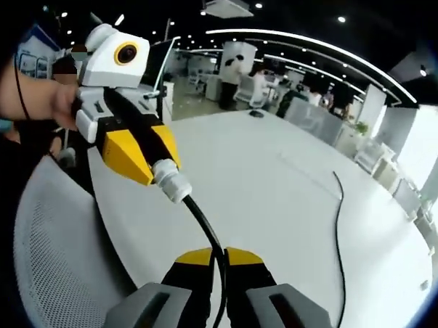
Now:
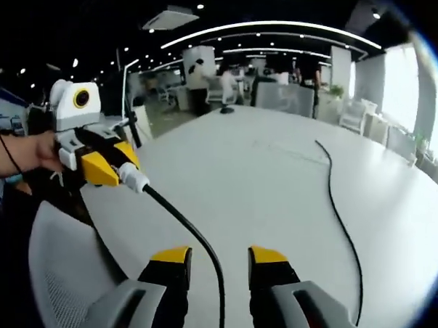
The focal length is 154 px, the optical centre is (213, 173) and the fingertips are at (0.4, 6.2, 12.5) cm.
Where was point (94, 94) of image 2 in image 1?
[143, 54]
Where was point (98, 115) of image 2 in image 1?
[138, 79]
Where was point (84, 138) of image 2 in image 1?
[114, 104]
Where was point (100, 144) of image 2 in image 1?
[134, 121]
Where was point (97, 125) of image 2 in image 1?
[133, 92]
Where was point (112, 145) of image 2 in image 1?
[149, 126]
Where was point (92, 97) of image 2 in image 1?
[139, 56]
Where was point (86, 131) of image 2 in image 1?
[119, 96]
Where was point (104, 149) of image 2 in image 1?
[138, 129]
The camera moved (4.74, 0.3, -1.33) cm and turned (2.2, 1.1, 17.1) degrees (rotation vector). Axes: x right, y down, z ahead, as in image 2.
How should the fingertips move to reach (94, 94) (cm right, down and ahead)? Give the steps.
Match in image 1: (143, 54)
Lens distortion: too large to triangulate
Depth ≈ 15.0 cm
Right of the camera ≈ -17.2 cm
Down from the camera ≈ -11.5 cm
From the fingertips = (right, down, depth) - fingertips = (-17.2, -11.5, 15.0) - (0.4, 6.2, 12.5) = (-17.6, -17.7, 2.5) cm
Would the fingertips close on that exact spot? no
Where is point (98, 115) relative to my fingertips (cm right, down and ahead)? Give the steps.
Match in image 1: (138, 79)
Lens distortion: too large to triangulate
Depth ≈ 17.4 cm
Right of the camera ≈ -17.7 cm
Down from the camera ≈ -9.0 cm
From the fingertips = (right, down, depth) - fingertips = (-17.7, -9.0, 17.4) - (0.4, 6.2, 12.5) = (-18.1, -15.2, 4.9) cm
Would the fingertips close on that exact spot? no
